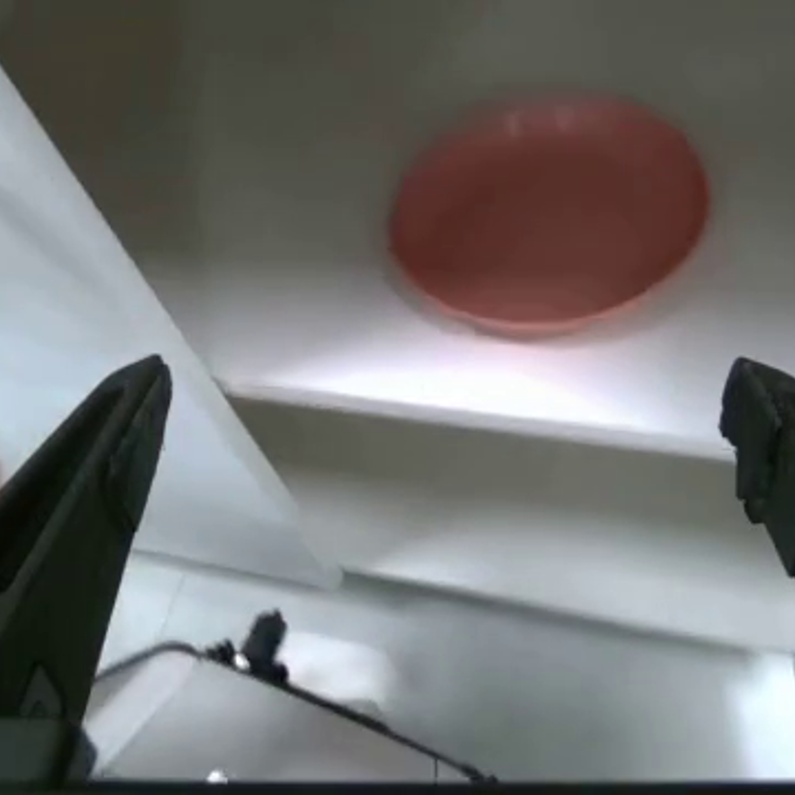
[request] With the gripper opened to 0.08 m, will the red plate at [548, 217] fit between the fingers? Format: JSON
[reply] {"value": false}
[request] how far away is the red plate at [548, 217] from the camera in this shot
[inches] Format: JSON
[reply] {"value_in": 14.4}
